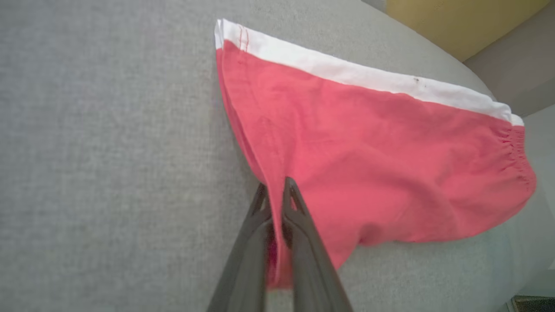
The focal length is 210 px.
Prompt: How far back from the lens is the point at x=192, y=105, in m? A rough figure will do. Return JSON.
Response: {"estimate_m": 0.12}

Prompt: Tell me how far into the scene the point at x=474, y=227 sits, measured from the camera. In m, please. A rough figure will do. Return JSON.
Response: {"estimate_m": 0.18}

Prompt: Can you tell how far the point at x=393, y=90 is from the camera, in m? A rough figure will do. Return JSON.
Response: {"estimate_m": 0.19}

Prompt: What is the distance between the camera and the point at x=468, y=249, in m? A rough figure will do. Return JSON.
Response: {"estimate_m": 0.21}

